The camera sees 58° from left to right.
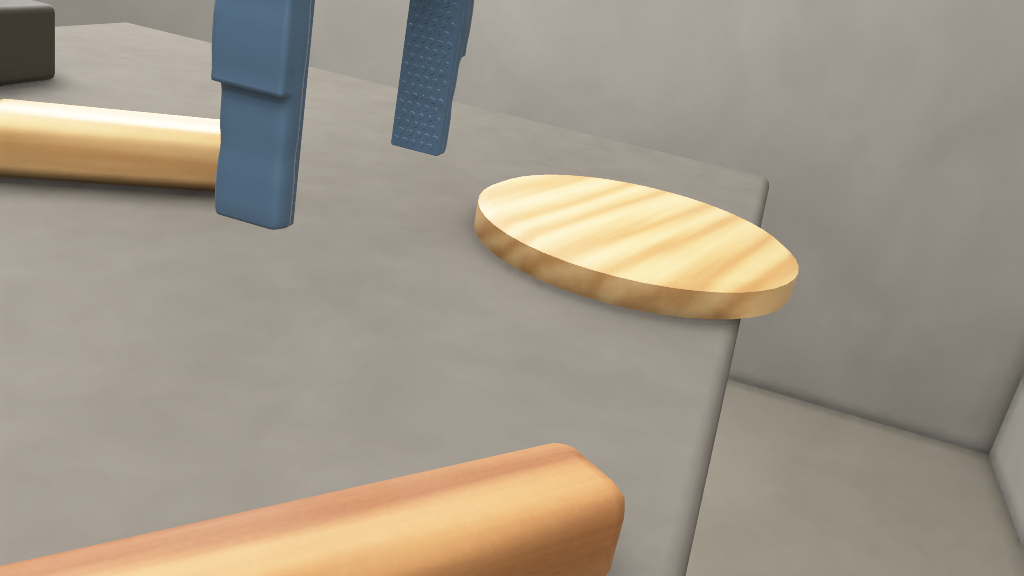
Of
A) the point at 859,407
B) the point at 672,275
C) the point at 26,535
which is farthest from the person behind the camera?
the point at 859,407

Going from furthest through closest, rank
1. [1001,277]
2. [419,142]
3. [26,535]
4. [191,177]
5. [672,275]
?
1. [1001,277]
2. [191,177]
3. [672,275]
4. [419,142]
5. [26,535]

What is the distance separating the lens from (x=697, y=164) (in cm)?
120.6

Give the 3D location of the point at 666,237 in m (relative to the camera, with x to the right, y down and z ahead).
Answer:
(0.129, -0.042, 0.773)

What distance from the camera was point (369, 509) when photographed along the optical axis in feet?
1.06

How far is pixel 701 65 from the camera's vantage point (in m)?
2.27

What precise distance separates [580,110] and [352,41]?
0.66m

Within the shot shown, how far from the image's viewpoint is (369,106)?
1.17 m

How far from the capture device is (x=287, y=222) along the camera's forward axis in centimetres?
30.0

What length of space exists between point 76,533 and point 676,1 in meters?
2.12

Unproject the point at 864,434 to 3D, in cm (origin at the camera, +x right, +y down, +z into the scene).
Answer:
(88.5, 36.8, 232.9)

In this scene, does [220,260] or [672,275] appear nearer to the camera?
[220,260]

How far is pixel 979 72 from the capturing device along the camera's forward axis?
209.5 centimetres

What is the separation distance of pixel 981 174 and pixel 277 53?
222.3cm

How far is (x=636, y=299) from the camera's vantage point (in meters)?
0.68

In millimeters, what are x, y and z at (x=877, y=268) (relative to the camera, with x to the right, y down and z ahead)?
(902, -48, 2290)

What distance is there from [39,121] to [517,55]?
180.8cm

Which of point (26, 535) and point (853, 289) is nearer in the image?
point (26, 535)

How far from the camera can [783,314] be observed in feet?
7.86

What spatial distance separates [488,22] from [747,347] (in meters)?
1.08

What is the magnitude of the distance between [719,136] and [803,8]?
1.151 feet

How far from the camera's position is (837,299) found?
2.34m

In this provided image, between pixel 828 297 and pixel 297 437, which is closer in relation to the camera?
pixel 297 437
